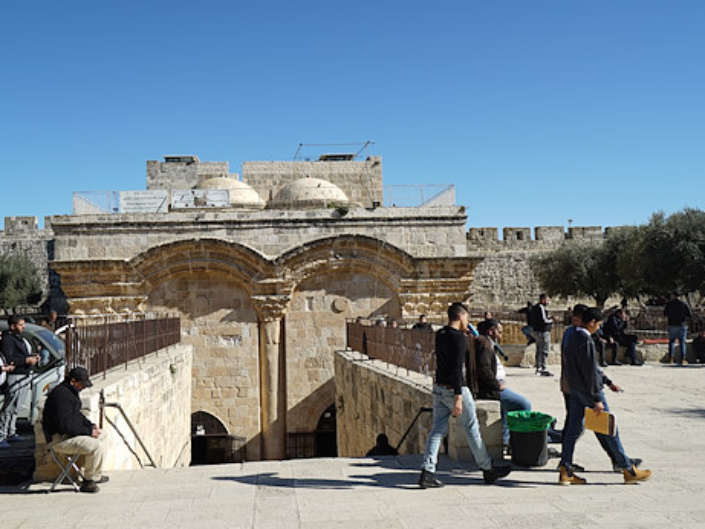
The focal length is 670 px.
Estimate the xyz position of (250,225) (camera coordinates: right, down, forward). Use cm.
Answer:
(-245, -93, 1587)

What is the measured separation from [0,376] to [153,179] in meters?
18.4

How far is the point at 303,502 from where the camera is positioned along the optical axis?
16.6 feet

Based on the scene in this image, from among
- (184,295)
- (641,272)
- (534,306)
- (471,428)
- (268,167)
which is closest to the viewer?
(471,428)

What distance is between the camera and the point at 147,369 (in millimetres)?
9499

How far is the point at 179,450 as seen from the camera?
12901 millimetres

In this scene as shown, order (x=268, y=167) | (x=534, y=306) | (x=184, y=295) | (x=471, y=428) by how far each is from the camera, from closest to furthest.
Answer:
(x=471, y=428) → (x=534, y=306) → (x=184, y=295) → (x=268, y=167)

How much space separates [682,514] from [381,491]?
211 cm

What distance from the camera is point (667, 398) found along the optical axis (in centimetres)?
1037

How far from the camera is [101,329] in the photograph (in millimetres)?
8427

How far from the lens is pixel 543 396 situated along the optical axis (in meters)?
10.5

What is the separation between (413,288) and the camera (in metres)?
16.2

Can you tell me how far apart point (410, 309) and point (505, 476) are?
34.9 feet

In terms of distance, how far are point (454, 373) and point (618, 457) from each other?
4.74 ft

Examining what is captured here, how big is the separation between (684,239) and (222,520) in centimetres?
2629

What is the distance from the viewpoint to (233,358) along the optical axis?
52.6 feet

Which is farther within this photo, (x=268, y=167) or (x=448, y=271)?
(x=268, y=167)

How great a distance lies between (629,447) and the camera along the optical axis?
693 centimetres

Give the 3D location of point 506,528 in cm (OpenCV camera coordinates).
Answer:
(99, 170, 437)

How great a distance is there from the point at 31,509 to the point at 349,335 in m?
9.55

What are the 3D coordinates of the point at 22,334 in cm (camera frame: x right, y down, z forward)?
(-441, 93, 867)

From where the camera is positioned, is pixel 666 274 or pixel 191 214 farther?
pixel 666 274

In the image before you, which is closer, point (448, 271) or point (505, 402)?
point (505, 402)
